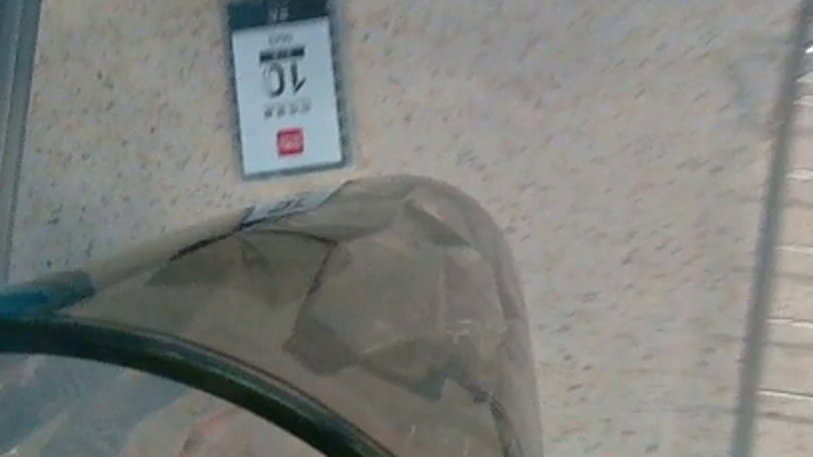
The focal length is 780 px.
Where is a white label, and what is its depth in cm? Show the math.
Position in the image: (284, 68)
Endpoints: (279, 24), (294, 169)
Size in the image = sqrt((294 - 279)^2 + (169 - 24)^2) = 146 px
Physical size: about 6.7 cm
Depth = focal length * physical size / size in the image = 780 * 6.7 / 146 = 35.8 cm
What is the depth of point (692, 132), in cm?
34.4
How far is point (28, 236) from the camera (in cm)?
36.6
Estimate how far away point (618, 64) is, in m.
0.35
